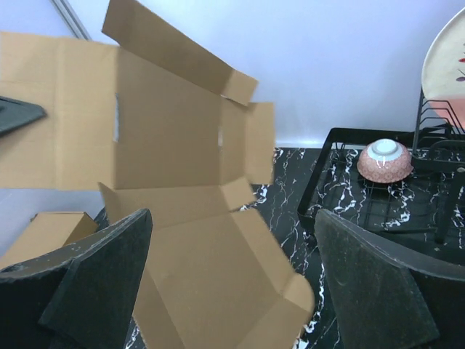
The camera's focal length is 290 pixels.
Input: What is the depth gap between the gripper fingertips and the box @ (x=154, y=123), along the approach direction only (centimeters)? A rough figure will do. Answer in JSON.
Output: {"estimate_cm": 22}
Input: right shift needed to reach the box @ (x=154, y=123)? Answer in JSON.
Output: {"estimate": false}
